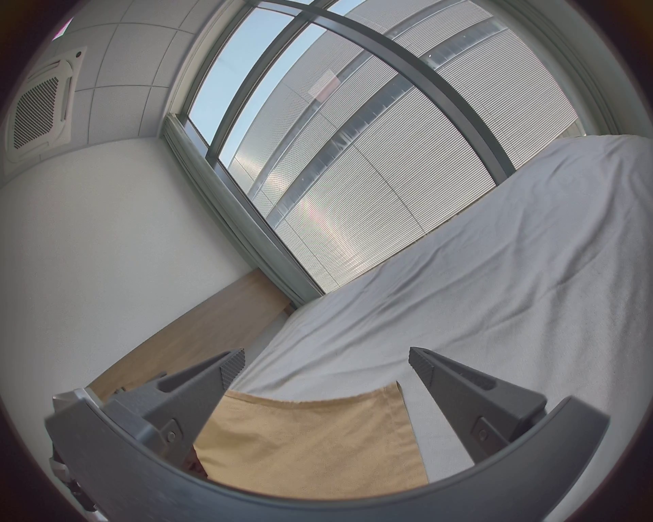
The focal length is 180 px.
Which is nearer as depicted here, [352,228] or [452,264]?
[452,264]

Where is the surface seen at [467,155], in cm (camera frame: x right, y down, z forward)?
(75.0, -55.5, 68.0)

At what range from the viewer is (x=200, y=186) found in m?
1.243

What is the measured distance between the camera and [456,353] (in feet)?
0.701

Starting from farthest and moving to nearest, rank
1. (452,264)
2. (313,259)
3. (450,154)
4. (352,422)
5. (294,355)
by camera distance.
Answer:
(313,259) → (450,154) → (294,355) → (452,264) → (352,422)

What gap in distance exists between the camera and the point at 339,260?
4.018 feet

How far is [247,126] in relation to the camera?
1.123 metres

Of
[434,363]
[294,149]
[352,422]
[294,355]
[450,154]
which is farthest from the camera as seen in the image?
[294,149]

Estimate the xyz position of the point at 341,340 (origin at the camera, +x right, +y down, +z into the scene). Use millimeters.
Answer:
(48, 244, 517)

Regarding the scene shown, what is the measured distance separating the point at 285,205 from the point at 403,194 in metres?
0.808

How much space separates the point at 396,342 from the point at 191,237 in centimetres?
150.5

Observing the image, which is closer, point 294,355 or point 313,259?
point 294,355

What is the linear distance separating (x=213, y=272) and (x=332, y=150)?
46.57 inches

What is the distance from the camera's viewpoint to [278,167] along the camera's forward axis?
1.156 metres

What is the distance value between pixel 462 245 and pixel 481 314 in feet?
1.025

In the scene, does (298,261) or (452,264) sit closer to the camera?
(452,264)

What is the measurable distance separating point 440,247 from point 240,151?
156.6 cm

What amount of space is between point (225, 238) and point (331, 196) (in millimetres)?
979

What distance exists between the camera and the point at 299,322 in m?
1.024

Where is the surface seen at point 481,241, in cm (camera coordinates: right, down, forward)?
(43.4, -5.4, 38.8)

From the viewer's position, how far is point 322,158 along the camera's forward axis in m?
1.012

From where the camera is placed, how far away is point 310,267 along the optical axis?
1353 mm

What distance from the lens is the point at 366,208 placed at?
1022mm
